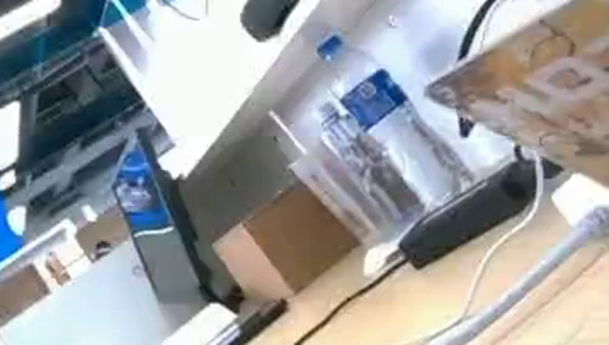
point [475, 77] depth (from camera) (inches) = 4
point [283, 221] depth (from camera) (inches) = 42
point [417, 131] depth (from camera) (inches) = 33
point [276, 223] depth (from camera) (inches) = 42
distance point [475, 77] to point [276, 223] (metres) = 0.96
